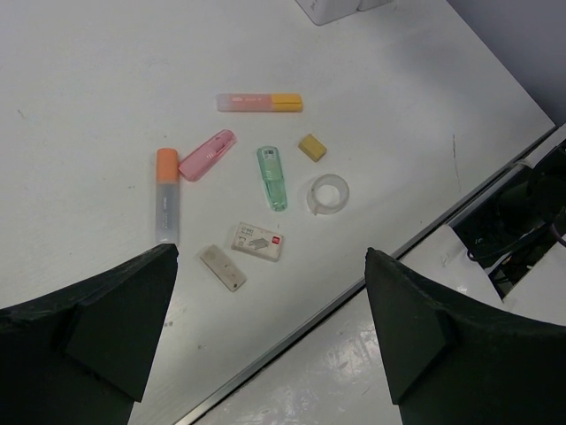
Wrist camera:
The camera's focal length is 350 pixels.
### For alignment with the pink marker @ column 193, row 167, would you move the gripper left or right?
Left.

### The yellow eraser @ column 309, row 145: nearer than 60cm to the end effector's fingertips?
Yes.

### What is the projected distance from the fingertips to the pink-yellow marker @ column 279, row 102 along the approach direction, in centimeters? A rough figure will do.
33cm.

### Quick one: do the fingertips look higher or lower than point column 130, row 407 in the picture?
Higher.

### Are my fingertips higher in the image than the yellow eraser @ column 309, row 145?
No.

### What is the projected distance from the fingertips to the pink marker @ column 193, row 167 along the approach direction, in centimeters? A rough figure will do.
22cm.

